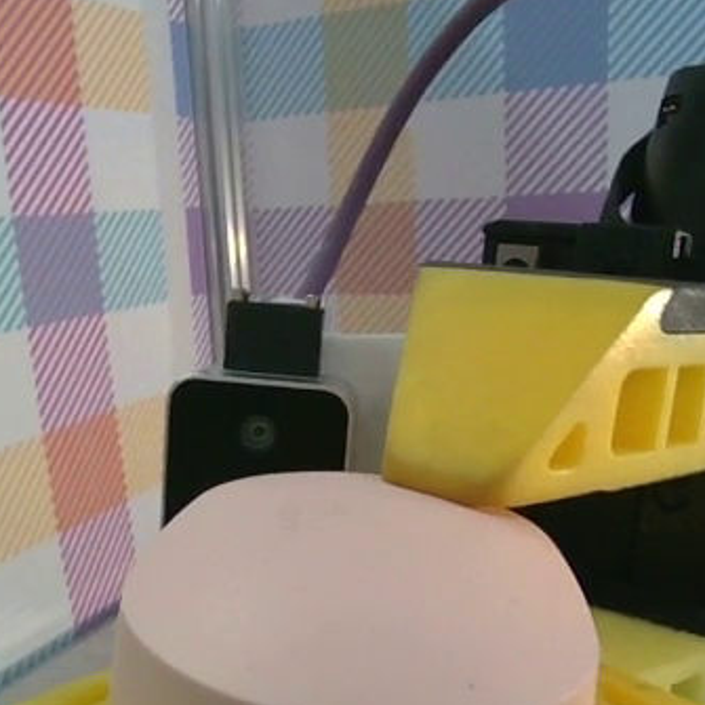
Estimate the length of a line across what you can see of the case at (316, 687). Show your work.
True span: about 3.6 cm
Edge pixels: (112, 687), (596, 687)
Span in the image = 596 - 112 = 484 px
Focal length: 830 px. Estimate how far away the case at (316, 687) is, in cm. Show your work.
Distance from the camera = focal length * true span / span in the image = 830 * 3.6 / 484 = 6.2 cm
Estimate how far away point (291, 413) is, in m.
0.179
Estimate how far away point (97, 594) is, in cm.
74.2
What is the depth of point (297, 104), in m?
0.811
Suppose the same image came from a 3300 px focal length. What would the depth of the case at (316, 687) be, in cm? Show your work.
Distance from the camera = focal length * true span / span in the image = 3300 * 3.6 / 484 = 24.5 cm
